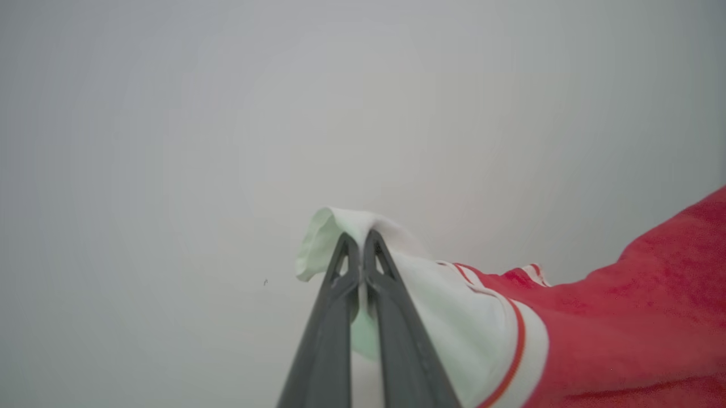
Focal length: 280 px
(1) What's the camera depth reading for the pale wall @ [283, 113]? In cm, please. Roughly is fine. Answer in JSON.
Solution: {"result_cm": 35}
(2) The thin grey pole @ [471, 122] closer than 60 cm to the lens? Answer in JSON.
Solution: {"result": null}
